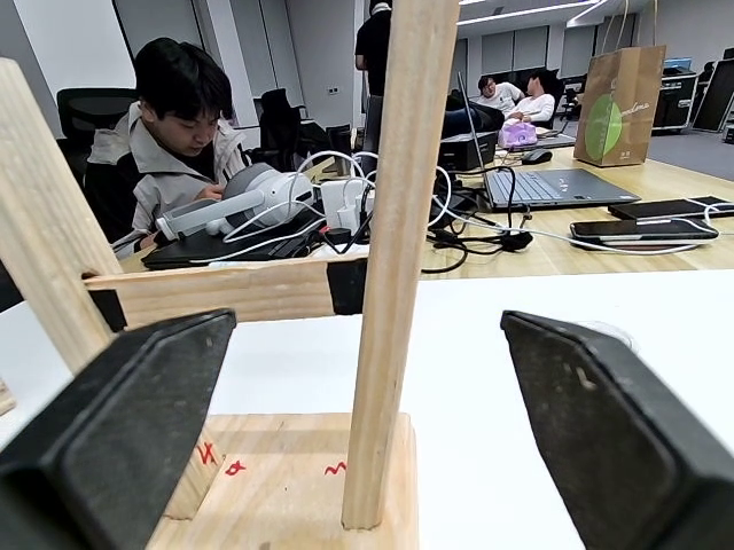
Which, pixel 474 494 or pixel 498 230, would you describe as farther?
pixel 498 230

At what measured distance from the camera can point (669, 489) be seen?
4.6 centimetres

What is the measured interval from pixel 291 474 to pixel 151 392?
14.5 cm

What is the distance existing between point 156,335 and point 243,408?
0.224m

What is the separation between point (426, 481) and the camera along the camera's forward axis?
20.1cm

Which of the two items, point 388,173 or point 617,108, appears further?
point 617,108

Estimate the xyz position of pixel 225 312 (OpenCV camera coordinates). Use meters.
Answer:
(-0.038, 0.005, 0.093)

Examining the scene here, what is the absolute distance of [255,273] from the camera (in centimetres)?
14.0

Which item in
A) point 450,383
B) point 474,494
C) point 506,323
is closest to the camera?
point 506,323

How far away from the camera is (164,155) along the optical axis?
948mm

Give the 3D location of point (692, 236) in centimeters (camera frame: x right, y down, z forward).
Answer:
(41.6, -7.4, 44.3)

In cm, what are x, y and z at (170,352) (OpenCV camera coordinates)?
(-3.9, 1.1, 6.9)

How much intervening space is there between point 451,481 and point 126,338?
189 millimetres

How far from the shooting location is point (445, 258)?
1.685 ft

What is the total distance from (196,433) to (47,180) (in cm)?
14.0

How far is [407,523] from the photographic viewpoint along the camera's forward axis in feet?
0.515

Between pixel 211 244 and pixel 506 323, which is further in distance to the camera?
pixel 211 244

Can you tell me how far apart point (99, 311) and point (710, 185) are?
0.980 metres

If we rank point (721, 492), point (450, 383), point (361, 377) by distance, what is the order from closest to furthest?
point (721, 492) < point (361, 377) < point (450, 383)

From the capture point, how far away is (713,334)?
0.281m

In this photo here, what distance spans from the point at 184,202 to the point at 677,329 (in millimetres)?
1101

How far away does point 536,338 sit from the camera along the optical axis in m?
0.081

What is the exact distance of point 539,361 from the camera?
7.9 cm
